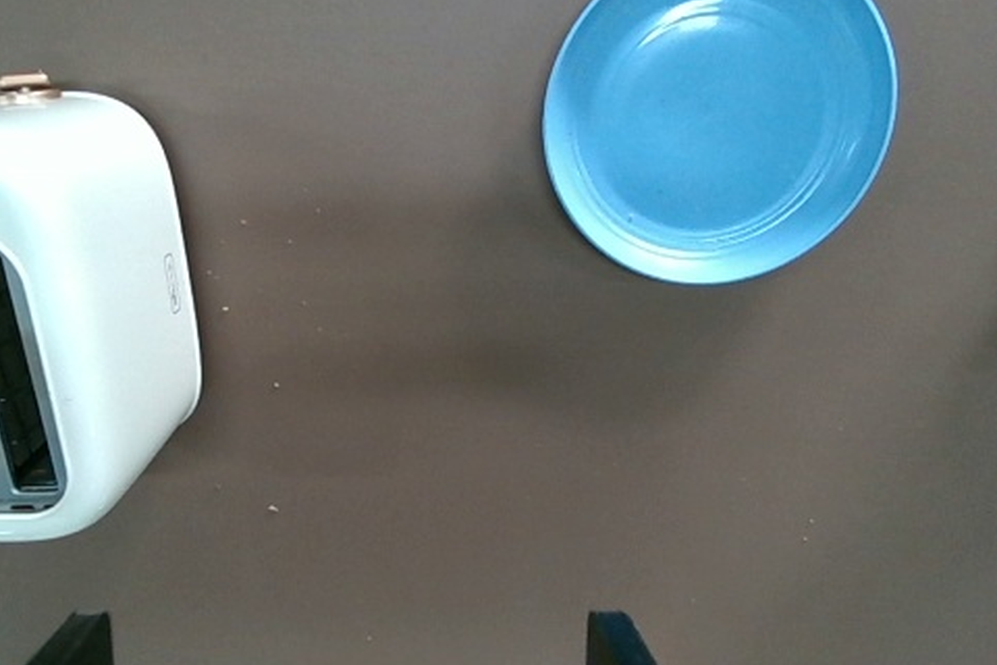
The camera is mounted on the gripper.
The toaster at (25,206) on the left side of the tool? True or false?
True.
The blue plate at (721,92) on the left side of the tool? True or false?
False.
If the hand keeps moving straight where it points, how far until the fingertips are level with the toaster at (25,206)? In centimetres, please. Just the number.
21.2
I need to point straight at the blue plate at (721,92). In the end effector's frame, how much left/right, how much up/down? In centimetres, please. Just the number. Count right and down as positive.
19.9, -17.2
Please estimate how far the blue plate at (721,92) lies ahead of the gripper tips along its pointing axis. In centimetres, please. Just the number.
32.8
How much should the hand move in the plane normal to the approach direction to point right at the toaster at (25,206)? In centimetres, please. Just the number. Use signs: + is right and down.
-16.3, -9.8
